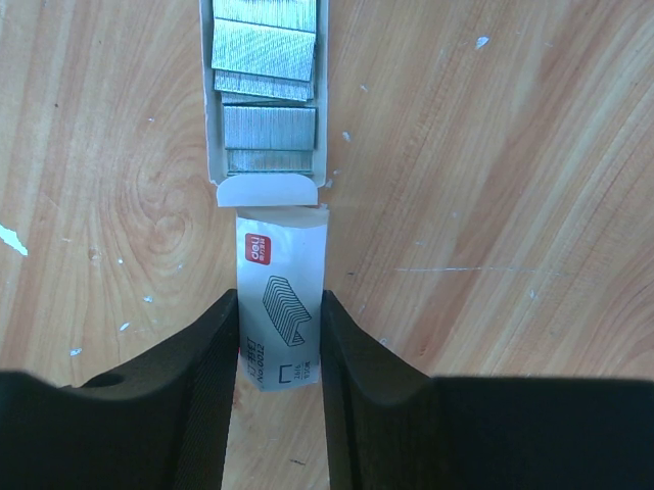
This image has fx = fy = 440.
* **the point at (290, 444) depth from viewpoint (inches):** 6.9
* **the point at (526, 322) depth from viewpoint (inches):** 6.6
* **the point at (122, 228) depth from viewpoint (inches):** 5.4
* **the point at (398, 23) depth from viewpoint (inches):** 5.0
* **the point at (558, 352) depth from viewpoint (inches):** 6.9
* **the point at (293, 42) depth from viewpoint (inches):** 4.4
